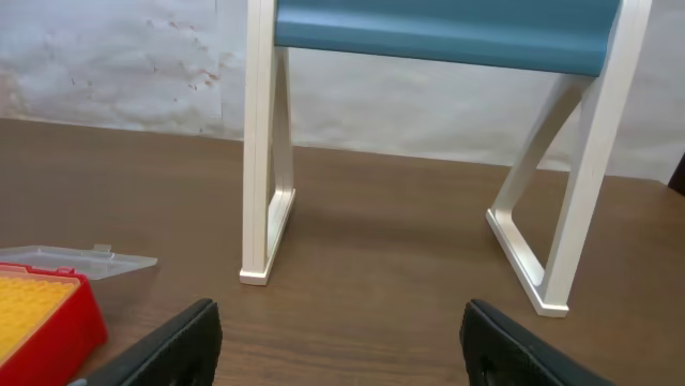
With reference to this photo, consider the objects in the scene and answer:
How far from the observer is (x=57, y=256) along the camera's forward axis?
33.7 centimetres

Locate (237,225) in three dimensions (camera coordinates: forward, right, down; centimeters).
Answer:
(41.2, -12.1, 3.6)

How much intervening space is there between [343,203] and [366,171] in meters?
0.108

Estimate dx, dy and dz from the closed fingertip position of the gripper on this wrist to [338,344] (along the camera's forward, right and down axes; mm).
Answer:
(189, -2, 87)

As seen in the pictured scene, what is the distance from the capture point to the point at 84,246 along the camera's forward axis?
36.0cm

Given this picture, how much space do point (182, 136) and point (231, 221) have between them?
0.284 m

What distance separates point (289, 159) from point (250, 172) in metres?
0.128

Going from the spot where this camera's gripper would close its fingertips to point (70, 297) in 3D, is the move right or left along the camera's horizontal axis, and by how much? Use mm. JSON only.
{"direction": "left", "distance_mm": 180}

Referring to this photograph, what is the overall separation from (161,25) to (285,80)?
341mm

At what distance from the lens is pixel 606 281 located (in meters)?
0.380

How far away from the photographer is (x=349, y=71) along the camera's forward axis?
0.562 metres

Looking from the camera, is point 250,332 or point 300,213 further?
point 300,213

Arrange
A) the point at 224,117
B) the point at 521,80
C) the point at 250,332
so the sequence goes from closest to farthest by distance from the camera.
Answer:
1. the point at 250,332
2. the point at 521,80
3. the point at 224,117

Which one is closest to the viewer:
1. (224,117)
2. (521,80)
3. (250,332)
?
(250,332)

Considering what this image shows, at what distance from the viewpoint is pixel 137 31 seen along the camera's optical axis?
1.808 feet

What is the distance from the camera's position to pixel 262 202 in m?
0.308

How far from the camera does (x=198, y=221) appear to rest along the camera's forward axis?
0.412 metres

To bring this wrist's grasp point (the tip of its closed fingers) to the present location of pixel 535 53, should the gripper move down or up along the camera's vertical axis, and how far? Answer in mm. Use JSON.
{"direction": "up", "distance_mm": 145}

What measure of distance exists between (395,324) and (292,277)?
10.8 cm

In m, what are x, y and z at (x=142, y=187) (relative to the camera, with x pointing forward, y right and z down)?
(0.467, -0.264, -0.011)

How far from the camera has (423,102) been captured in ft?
1.895

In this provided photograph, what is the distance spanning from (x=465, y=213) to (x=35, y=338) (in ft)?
1.469

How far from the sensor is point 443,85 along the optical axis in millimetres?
563

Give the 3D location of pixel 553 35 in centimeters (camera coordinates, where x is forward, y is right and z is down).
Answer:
(26.6, 16.3, -12.2)

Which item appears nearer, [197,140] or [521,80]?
[521,80]

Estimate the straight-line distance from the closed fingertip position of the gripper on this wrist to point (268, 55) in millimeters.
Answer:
232
